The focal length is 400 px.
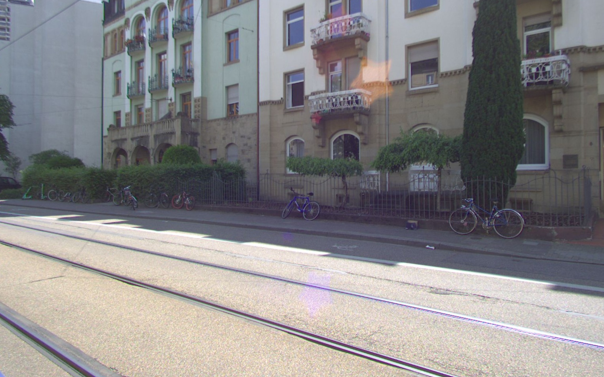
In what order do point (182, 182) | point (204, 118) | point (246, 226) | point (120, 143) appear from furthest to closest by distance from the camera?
point (120, 143), point (204, 118), point (182, 182), point (246, 226)

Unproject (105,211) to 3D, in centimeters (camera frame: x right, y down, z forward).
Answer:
(-936, 106, 1876)

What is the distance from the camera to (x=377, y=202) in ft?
49.6

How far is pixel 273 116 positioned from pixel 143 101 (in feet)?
44.7

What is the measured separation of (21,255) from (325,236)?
6809 mm

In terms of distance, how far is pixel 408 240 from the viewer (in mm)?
9470

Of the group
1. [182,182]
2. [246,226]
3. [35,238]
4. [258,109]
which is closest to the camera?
[35,238]

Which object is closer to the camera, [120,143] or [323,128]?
[323,128]

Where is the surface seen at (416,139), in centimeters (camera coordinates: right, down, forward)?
(357, -150, 1232)

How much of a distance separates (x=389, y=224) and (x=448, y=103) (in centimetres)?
763

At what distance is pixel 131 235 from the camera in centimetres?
1050

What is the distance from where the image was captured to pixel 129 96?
101ft

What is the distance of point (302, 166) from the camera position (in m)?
15.5

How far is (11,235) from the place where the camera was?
10.4 m

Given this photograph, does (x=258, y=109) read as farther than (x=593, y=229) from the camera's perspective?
Yes

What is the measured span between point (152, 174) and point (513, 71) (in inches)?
634

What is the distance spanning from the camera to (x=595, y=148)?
44.1 ft

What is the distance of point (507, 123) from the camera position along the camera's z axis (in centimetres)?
1032

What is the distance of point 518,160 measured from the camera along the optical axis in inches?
414

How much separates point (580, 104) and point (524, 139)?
5.05 m

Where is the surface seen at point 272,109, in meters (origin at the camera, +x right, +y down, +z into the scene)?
(-1.69, -4.44, 22.76)

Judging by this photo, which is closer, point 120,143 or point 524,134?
point 524,134

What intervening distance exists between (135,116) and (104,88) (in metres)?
6.52
